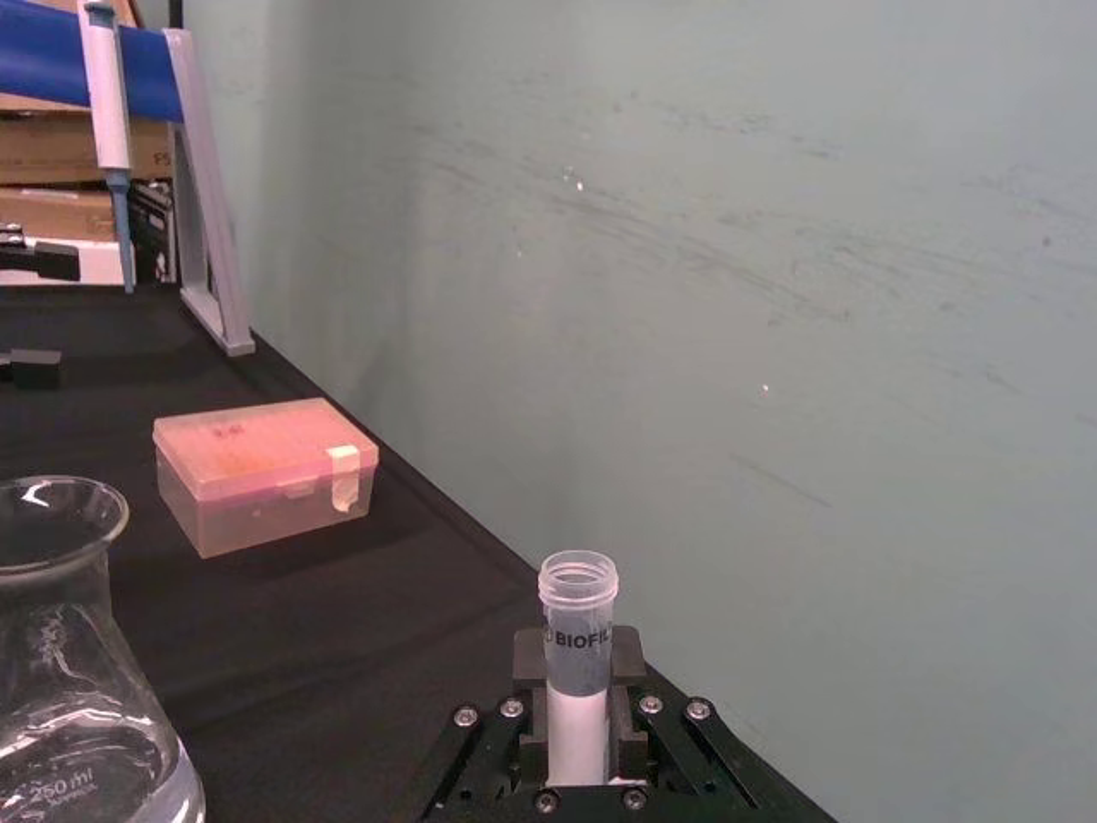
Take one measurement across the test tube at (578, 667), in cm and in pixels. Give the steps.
Actual span: about 1.3 cm
Opposite edges: (547, 667), (609, 667)
Span in pixels = 609 - 547 = 62 px
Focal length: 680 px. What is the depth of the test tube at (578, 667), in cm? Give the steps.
Distance = focal length * actual span / span in pixels = 680 * 1.3 / 62 = 14.3 cm
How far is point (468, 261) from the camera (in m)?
0.976
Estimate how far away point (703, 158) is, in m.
0.701
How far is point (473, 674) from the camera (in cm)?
36.6
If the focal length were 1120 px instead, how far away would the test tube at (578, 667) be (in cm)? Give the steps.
Distance = focal length * actual span / span in pixels = 1120 * 1.3 / 62 = 23.5 cm
